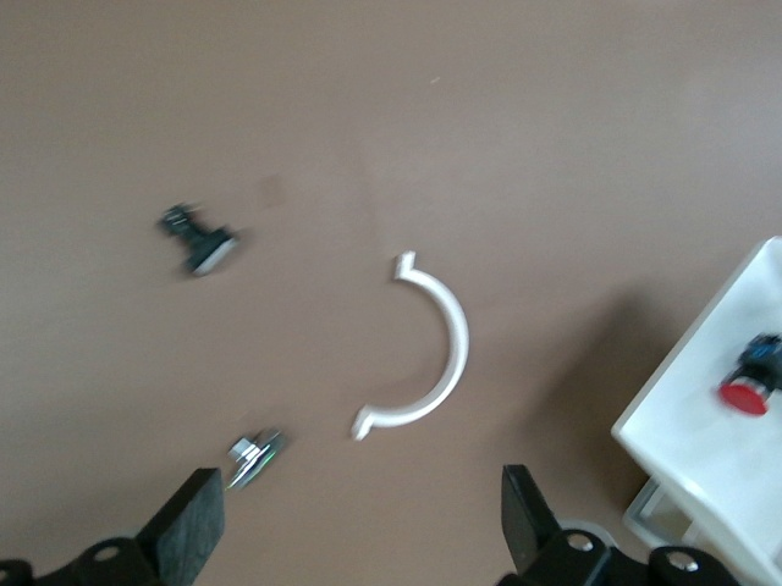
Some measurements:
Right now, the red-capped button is 405 mm from the gripper tips.
